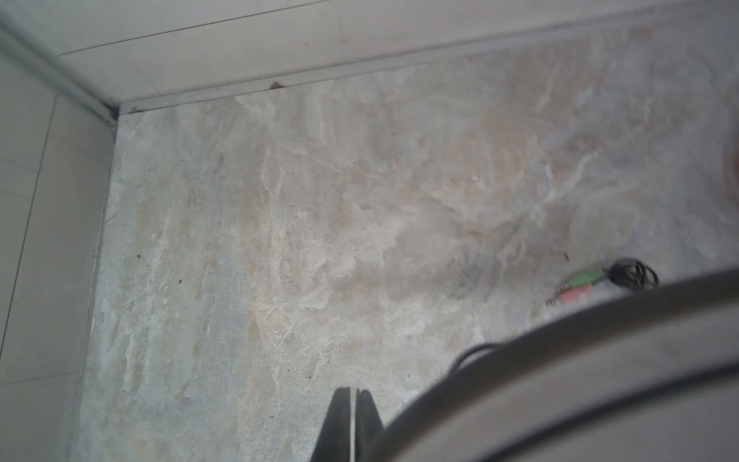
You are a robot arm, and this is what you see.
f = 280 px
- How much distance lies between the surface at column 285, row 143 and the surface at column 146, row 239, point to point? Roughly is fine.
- Straight line: 225 mm.
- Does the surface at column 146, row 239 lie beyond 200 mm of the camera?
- yes
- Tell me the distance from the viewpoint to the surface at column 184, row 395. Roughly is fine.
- About 307 mm from the camera.
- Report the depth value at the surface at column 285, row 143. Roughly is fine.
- Somewhere near 386 mm.
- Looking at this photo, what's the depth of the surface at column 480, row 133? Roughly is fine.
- 374 mm from the camera.
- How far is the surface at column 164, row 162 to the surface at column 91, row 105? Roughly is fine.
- It comes to 169 mm.
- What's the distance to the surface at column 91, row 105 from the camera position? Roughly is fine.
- I'd say 416 mm.
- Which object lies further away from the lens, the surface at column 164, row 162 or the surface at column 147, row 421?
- I think the surface at column 164, row 162.
